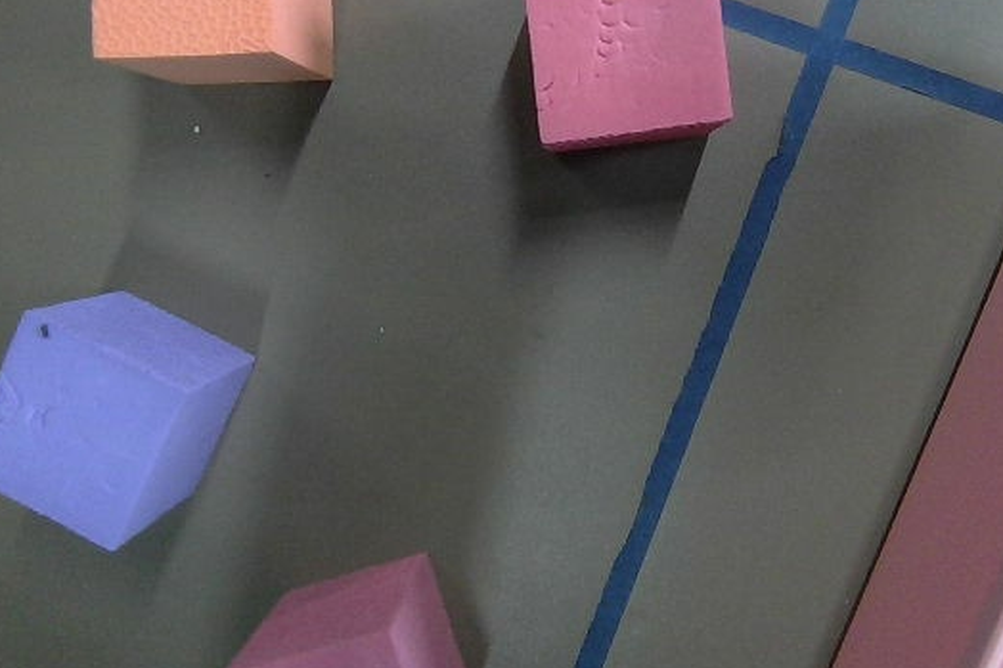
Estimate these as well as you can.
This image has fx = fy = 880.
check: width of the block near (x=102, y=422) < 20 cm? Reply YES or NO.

YES

